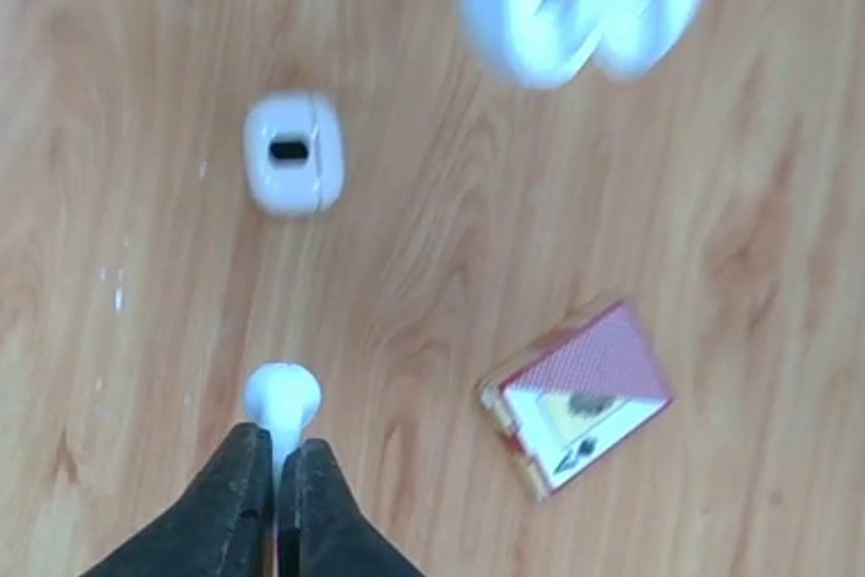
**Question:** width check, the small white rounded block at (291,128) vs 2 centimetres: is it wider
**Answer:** Yes

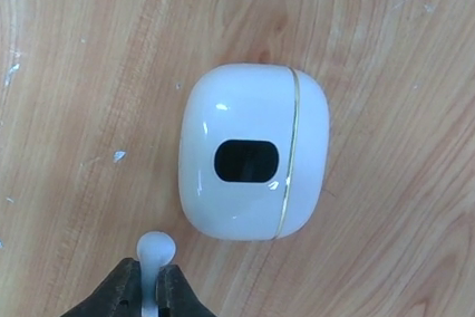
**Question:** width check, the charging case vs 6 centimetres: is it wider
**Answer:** No

